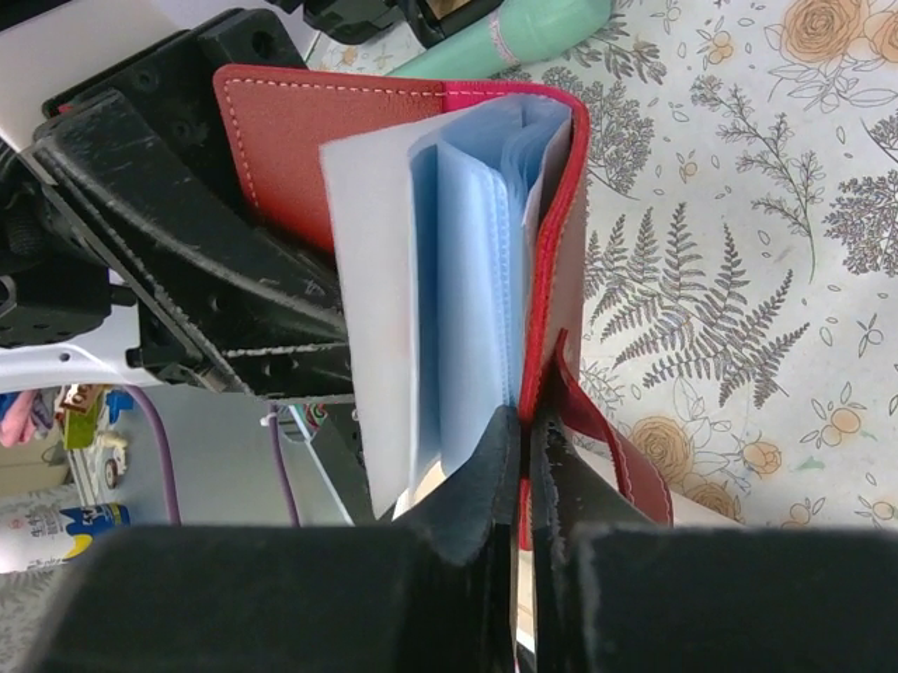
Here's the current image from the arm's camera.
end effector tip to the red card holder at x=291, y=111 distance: 9.7 cm
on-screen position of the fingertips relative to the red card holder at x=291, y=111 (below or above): below
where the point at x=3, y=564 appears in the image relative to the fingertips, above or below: below
